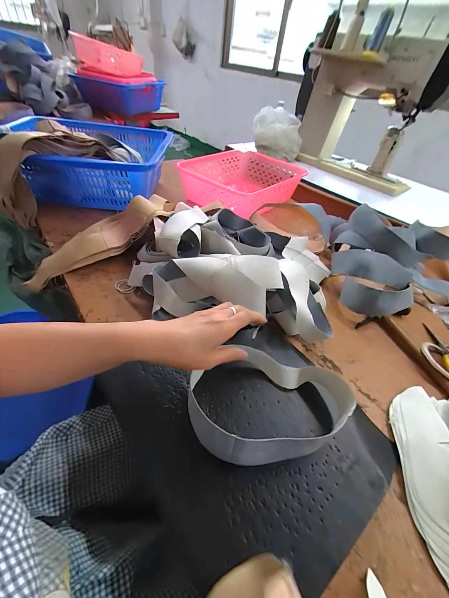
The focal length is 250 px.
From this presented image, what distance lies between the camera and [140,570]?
35.6 centimetres

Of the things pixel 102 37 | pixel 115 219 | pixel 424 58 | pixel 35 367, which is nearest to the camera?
pixel 35 367

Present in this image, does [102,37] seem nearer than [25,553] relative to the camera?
No

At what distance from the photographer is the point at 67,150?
26.19 inches

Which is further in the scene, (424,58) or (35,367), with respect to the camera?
(424,58)

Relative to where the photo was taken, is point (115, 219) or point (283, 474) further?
point (115, 219)

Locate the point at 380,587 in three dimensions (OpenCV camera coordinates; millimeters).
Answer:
(168, 312, 273)

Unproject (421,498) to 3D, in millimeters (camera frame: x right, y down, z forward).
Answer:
(258, 261, 329)

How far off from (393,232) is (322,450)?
21.44 inches

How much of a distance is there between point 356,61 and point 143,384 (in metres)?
1.184

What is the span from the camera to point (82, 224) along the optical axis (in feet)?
2.396

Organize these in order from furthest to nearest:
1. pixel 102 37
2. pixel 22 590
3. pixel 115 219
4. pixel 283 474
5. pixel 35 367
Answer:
pixel 102 37
pixel 115 219
pixel 283 474
pixel 35 367
pixel 22 590

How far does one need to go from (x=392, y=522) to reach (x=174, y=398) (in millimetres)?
324

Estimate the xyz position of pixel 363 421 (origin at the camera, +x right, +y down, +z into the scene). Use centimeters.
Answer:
(21.6, 19.1, 39.1)

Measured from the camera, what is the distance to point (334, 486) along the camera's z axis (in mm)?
327

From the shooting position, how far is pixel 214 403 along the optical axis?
0.389 m

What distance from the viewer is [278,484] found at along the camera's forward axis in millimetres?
323

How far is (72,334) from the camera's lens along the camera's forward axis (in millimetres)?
295

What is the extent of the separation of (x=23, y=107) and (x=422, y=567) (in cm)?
192.9

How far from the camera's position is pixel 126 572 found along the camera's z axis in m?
0.312

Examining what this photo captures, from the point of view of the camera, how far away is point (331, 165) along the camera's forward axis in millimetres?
1110

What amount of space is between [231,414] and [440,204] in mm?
1322

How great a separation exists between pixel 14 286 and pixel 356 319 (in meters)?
0.983
